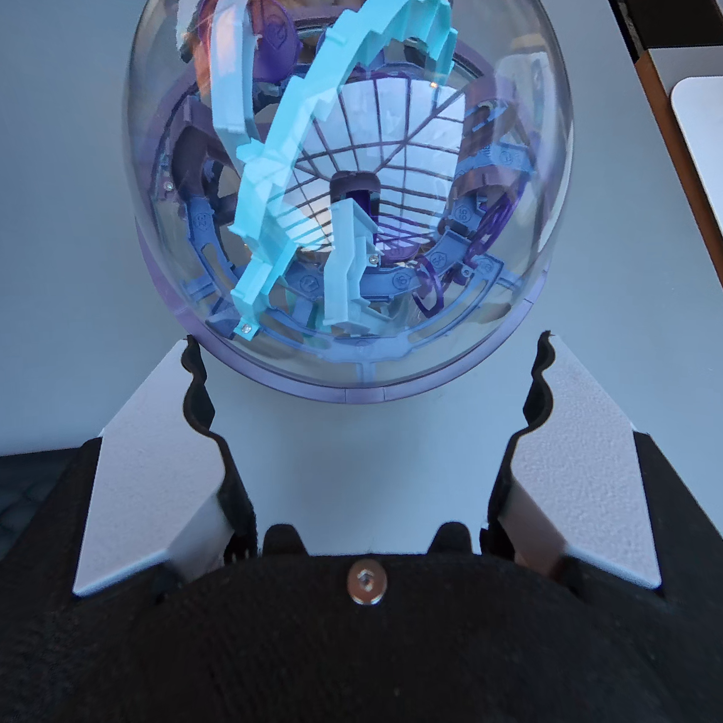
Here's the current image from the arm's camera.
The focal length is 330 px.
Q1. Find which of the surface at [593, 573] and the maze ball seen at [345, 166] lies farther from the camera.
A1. maze ball seen at [345, 166]

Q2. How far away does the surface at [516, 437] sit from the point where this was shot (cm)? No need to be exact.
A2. 8

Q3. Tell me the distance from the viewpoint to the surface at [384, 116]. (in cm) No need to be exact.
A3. 9

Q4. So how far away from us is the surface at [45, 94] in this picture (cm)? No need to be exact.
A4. 24

